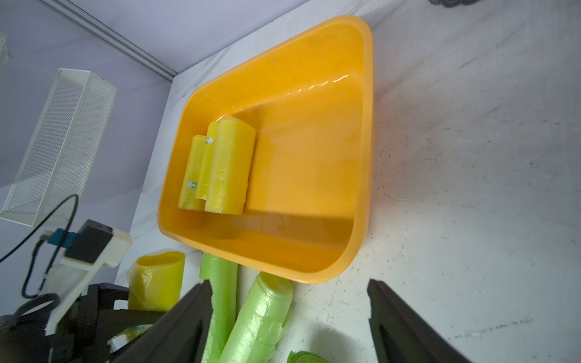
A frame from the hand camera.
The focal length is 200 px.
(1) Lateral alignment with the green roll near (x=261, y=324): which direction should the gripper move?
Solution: Left
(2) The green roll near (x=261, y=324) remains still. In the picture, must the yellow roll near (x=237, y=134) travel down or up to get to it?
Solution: Down
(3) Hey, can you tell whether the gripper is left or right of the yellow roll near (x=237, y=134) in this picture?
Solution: Right
